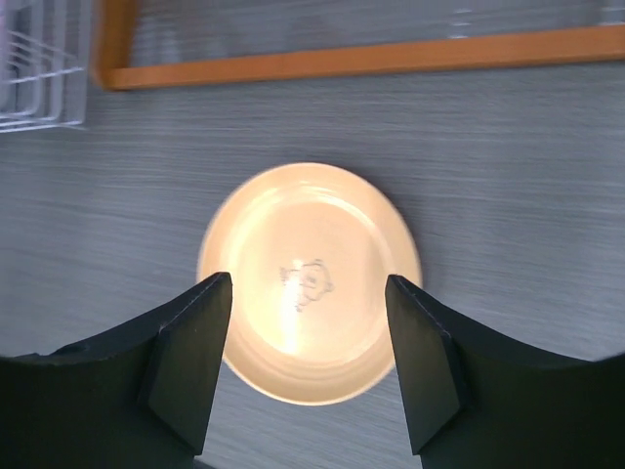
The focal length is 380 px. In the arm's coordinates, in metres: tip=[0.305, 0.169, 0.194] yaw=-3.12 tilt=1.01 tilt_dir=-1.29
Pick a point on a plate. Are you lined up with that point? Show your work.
Plate: at (309, 239)
Going straight down, the gripper lands at: (393, 273)
Offset right in the image ≈ -0.071 m
Offset up in the image ≈ 0.029 m
Image right, in the arm's axes = (cos(yaw), sin(yaw)) = (cos(-3.12), sin(-3.12)) = (-1.000, -0.022)
Image up, in the arm's axes = (-sin(yaw), cos(yaw)) = (0.022, -1.000)
Move = offset right · image right + offset up · image up = -0.071 · (-1.000, -0.022) + 0.029 · (0.022, -1.000) = (0.072, -0.027) m
Goal = tip + move = (0.305, 0.169) + (0.072, -0.027) = (0.377, 0.142) m
Distance to move = √(0.072² + (-0.027)²) = 0.077 m
Lined up (within 0.02 m)? 0.077 ≥ 0.02, so no
